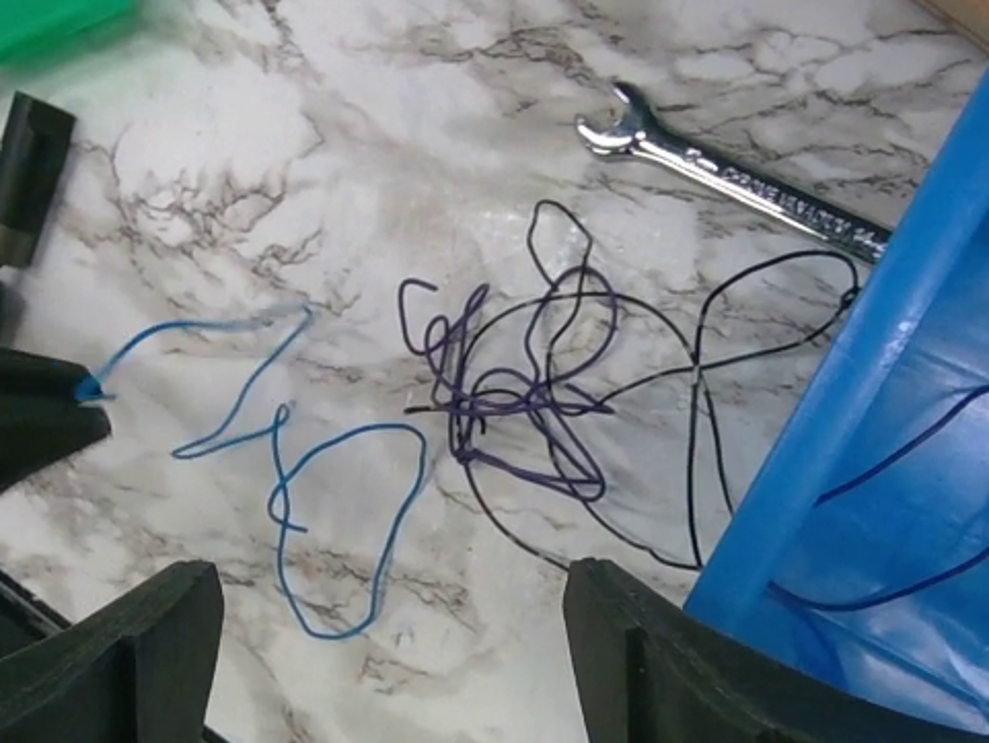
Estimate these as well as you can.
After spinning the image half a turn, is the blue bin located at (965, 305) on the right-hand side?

no

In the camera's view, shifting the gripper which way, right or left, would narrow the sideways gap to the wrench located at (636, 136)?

right

